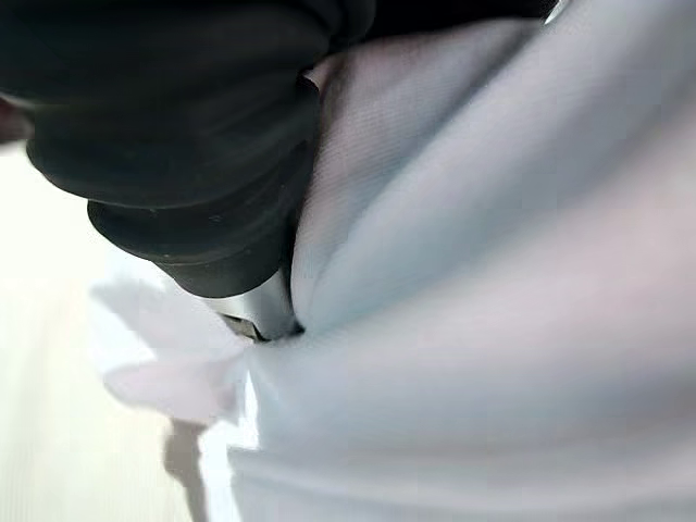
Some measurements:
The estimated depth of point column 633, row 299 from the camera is 3.0 inches.
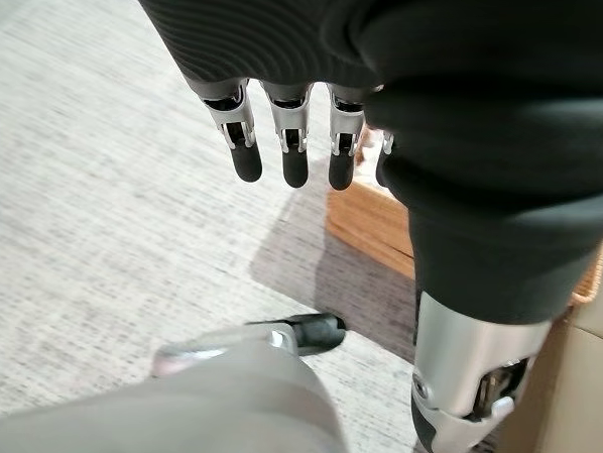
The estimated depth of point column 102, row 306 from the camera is 21.3 inches.
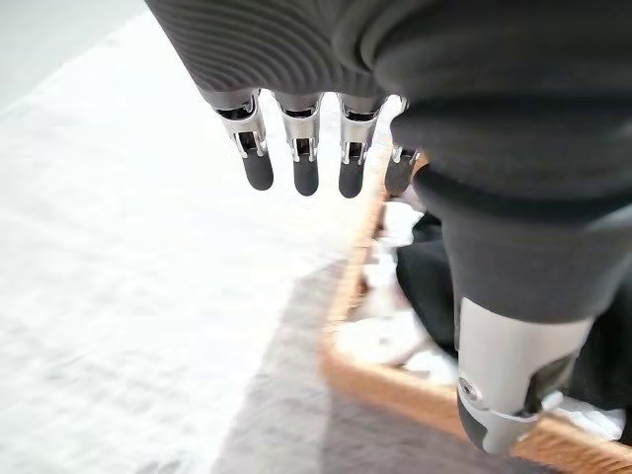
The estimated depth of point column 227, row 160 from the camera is 24.5 inches.
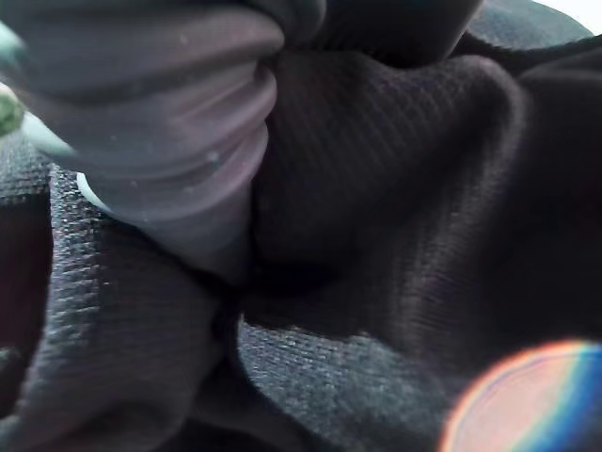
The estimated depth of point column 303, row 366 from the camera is 2.4 inches.
